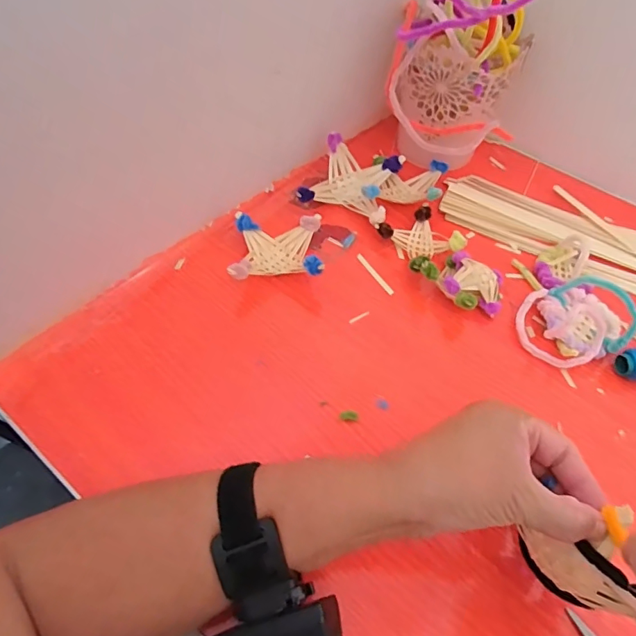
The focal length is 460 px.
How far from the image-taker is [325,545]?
0.816ft

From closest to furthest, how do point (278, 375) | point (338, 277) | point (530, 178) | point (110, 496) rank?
point (110, 496)
point (278, 375)
point (338, 277)
point (530, 178)

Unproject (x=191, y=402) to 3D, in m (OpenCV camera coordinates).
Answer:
(-0.103, 0.069, 0.378)

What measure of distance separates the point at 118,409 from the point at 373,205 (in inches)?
12.61

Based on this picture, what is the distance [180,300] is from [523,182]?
41.7cm

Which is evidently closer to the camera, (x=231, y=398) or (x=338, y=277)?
(x=231, y=398)

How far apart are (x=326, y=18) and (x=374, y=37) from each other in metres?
0.076

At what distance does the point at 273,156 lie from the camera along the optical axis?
49.6 centimetres

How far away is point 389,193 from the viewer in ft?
1.704

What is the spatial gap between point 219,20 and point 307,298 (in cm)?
24.5

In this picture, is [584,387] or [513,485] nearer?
[513,485]

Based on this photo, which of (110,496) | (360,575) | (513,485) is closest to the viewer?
(513,485)

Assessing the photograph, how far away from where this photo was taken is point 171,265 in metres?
0.459

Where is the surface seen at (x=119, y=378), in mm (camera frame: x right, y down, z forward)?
(-164, 50, 384)

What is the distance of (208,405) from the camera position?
1.240 ft

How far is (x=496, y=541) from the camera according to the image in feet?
1.081

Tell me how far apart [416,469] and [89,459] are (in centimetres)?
24.5

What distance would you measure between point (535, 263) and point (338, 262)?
0.646 ft

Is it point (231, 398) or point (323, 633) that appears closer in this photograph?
point (323, 633)

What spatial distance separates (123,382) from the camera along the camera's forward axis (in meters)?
0.381

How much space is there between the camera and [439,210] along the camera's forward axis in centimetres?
50.7

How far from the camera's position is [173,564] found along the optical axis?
24.0cm

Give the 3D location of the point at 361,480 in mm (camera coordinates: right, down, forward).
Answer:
(23, 88, 250)
